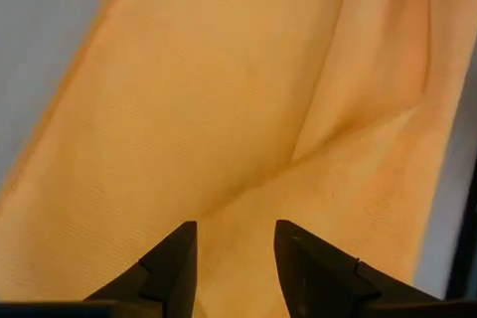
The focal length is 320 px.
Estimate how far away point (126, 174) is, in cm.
17.3
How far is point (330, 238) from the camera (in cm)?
18.3
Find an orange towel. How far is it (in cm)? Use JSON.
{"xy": [246, 113], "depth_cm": 18.9}
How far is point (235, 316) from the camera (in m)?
0.168
